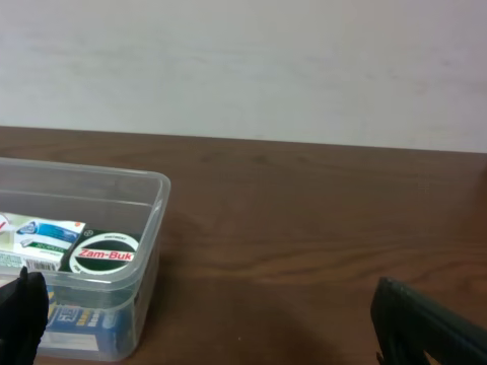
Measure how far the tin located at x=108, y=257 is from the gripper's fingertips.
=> 7.6 inches
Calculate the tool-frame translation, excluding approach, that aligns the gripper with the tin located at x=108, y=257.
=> 3.3 inches left and 3.8 inches down
